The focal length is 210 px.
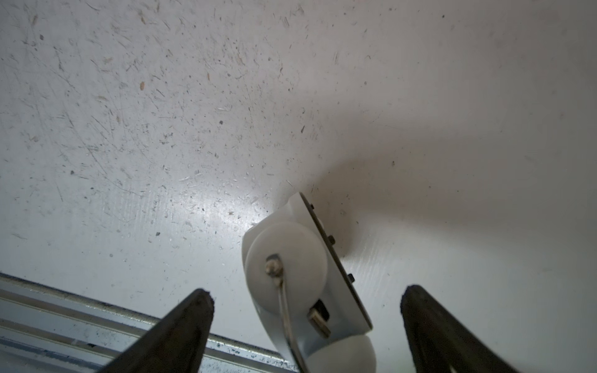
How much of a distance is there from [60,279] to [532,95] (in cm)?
43.0

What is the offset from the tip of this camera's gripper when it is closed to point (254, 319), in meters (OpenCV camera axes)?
(-0.046, 0.068, 0.099)

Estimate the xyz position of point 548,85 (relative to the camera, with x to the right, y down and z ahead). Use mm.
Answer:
(187, -69, 159)

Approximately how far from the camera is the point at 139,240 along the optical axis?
0.187 metres

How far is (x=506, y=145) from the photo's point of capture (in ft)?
0.545

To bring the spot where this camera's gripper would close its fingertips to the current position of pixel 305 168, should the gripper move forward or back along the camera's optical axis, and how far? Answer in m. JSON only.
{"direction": "forward", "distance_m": 0.078}

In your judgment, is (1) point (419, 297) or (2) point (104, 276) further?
(2) point (104, 276)

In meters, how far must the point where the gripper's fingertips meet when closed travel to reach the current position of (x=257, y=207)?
0.098

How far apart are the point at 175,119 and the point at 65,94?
0.303ft

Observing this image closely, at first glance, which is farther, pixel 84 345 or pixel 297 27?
pixel 84 345

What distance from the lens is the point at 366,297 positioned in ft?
0.616

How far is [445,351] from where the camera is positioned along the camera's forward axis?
0.067 m

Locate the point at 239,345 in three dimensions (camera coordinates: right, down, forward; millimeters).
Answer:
(-61, 145, 199)

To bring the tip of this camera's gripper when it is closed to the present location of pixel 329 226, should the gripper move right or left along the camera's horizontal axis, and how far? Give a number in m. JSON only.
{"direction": "right", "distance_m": 0.022}

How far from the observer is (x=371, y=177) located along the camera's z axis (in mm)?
173

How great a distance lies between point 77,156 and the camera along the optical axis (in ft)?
0.582

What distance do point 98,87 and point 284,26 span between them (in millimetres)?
158

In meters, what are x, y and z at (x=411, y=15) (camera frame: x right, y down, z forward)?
(0.080, -0.117, 0.156)

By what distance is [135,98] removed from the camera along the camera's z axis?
170mm

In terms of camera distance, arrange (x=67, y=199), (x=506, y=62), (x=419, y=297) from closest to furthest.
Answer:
1. (x=419, y=297)
2. (x=506, y=62)
3. (x=67, y=199)

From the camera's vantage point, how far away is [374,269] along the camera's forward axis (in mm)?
184

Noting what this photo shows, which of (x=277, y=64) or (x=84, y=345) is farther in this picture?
(x=84, y=345)

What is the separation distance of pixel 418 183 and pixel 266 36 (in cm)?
16.2

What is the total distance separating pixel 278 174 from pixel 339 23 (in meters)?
0.118

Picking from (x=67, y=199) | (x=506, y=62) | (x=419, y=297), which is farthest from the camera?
(x=67, y=199)

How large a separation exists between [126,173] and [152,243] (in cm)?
6.1

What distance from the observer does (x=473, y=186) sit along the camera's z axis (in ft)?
0.562
